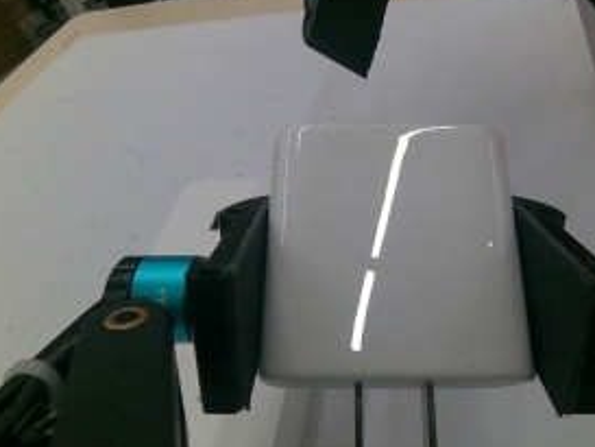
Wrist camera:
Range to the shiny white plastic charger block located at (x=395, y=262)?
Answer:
Depth: 9.2 cm.
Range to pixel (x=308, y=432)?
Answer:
Depth: 18.8 cm.
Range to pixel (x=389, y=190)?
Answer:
Depth: 9.8 cm.
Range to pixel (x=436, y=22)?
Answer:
Depth: 39.7 cm.
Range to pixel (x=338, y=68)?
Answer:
Depth: 38.6 cm.
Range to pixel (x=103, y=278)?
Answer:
Depth: 28.8 cm.
